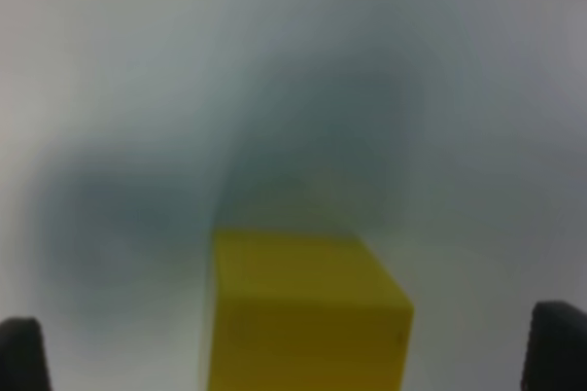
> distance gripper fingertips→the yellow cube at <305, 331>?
0.8 cm
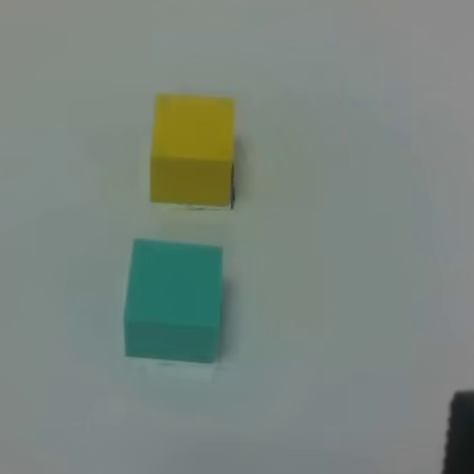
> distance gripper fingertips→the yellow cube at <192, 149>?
28.8 cm
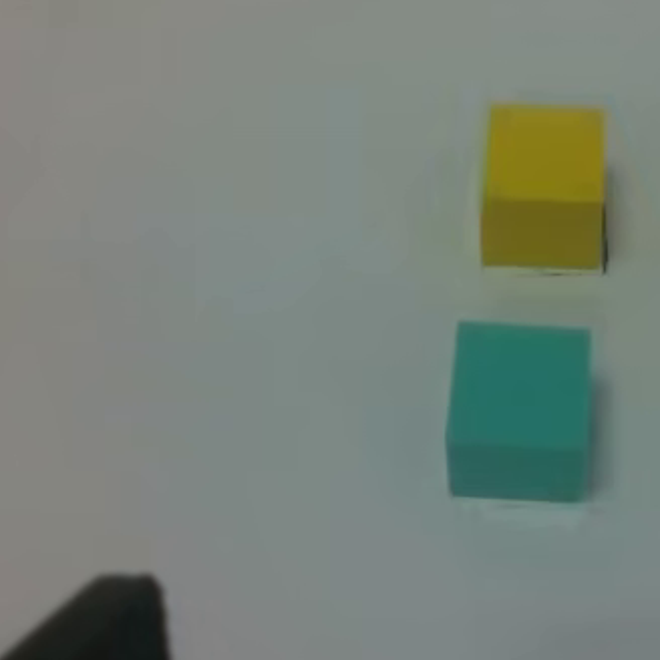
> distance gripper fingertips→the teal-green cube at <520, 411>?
23.3 cm
